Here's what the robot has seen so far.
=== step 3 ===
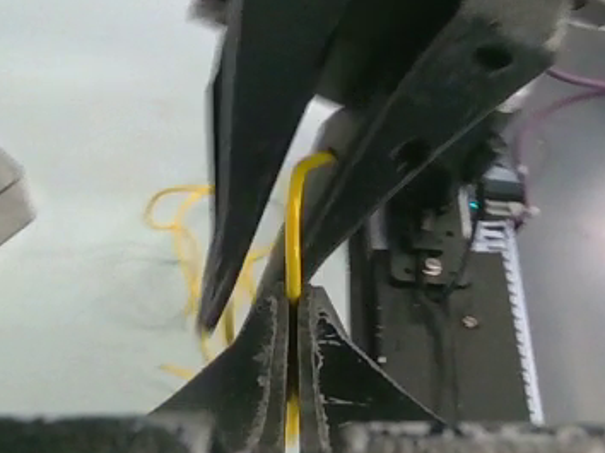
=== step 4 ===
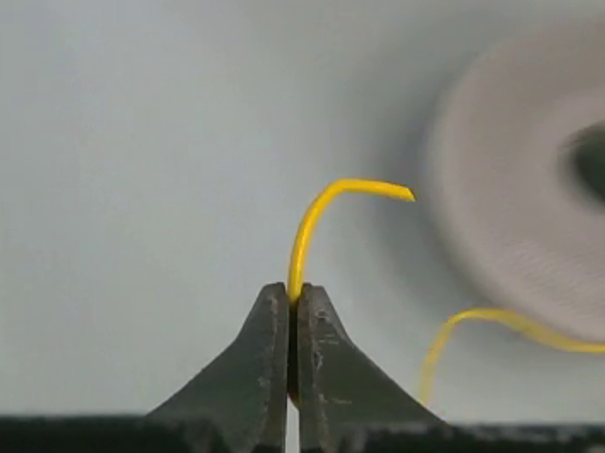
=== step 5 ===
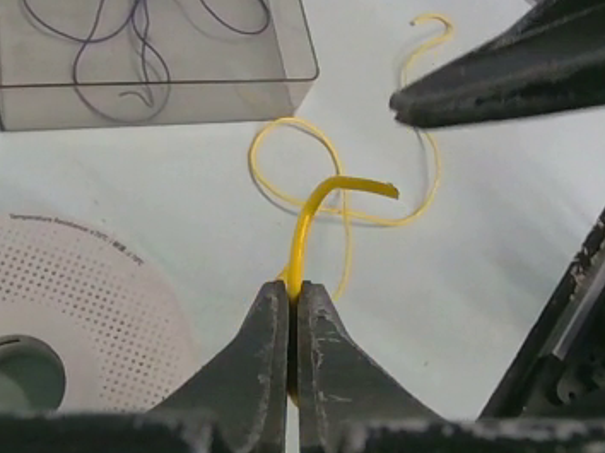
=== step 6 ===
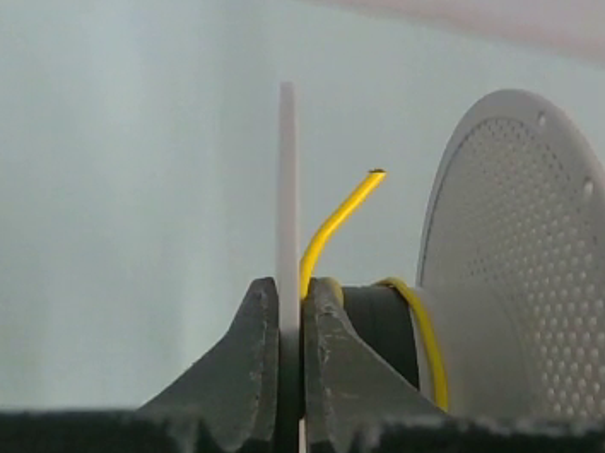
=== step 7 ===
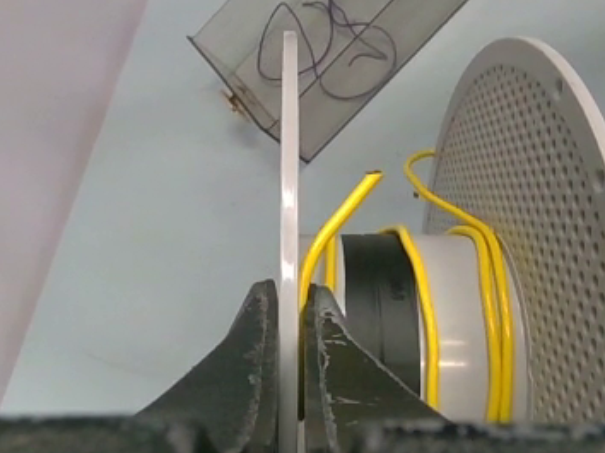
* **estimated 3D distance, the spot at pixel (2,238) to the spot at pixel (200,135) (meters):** 0.232
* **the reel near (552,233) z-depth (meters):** 0.153
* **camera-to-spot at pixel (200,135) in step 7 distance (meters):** 0.651
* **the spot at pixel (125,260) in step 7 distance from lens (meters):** 0.646
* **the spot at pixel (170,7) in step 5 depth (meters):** 0.548
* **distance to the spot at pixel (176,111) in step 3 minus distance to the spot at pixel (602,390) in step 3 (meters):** 0.084
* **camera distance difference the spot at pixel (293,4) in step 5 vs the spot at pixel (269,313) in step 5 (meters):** 0.402
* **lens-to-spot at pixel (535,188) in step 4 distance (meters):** 0.368
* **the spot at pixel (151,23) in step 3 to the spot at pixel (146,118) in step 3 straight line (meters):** 0.126
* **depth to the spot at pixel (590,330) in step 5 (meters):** 0.552
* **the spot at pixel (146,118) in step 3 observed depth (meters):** 0.616
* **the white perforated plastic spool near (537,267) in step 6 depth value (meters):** 0.159
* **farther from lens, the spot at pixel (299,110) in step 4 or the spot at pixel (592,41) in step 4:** spot at pixel (299,110) in step 4
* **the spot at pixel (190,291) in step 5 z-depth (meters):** 0.468
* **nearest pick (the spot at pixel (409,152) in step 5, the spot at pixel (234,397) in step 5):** spot at pixel (234,397) in step 5
